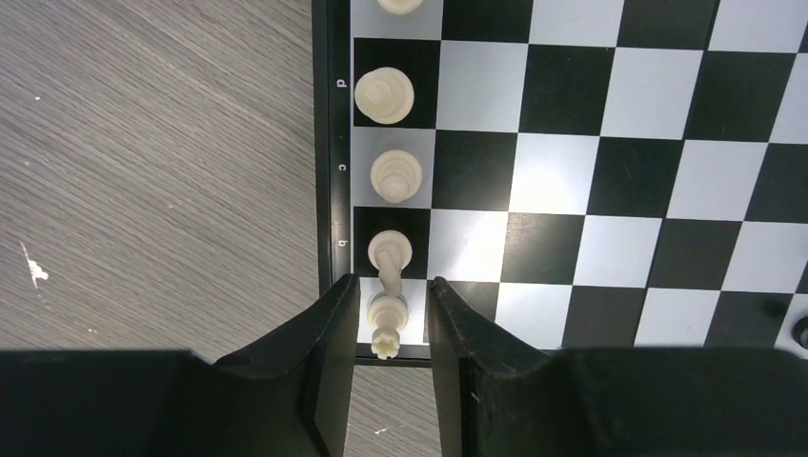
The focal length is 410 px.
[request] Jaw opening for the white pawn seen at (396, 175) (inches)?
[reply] 0.8 inches.
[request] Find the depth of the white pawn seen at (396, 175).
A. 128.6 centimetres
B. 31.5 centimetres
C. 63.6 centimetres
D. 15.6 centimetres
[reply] D.
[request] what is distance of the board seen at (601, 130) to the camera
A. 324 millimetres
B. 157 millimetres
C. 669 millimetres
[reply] B.
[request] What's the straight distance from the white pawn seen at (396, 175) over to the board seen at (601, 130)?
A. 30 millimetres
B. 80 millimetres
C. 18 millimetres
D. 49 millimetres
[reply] B.
